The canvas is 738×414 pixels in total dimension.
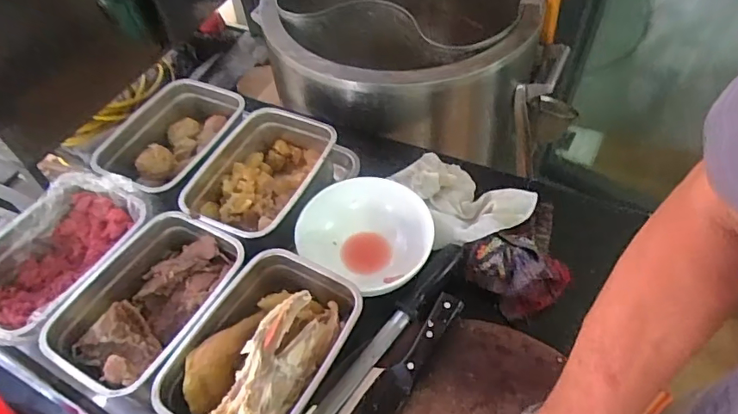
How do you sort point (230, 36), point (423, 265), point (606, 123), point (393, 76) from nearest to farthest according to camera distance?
point (423, 265), point (393, 76), point (606, 123), point (230, 36)

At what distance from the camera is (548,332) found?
662mm

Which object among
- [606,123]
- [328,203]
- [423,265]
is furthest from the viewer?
[606,123]

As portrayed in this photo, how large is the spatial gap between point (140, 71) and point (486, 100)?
1407mm

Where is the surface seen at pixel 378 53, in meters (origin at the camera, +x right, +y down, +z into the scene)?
(0.017, -0.271, 0.889)

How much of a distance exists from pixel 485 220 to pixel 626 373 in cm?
29.8

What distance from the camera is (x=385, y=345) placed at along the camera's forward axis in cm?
56.0

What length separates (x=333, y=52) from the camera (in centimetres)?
89.0

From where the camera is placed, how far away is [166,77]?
1.900m

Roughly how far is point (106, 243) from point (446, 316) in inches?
17.67

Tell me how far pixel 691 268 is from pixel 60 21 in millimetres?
1715

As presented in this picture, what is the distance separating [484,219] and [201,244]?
35.9 centimetres

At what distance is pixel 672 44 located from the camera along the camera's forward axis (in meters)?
1.564

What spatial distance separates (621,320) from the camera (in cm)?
37.8

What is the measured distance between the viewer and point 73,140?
1.717 metres

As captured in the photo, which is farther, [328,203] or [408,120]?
[408,120]

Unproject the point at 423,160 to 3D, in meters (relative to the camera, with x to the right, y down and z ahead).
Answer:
(0.082, -0.070, 0.757)

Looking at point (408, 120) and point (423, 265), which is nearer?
point (423, 265)

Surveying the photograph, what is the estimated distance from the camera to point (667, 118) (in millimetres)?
1613

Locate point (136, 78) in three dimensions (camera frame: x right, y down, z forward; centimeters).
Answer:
(-79.3, -43.8, 171.9)

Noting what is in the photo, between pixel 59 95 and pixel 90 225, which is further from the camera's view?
pixel 59 95

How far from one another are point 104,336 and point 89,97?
1.451m

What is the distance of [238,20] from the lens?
81.70 inches
